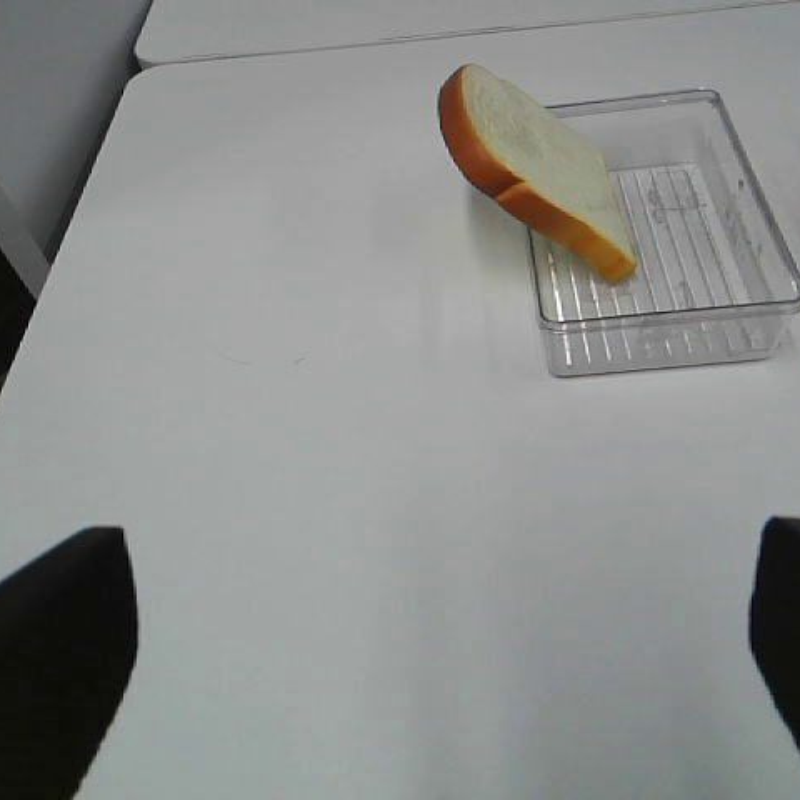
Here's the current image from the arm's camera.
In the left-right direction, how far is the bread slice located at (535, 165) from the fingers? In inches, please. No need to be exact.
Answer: right: 2
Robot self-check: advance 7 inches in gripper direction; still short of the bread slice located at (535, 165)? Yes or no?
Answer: Yes.
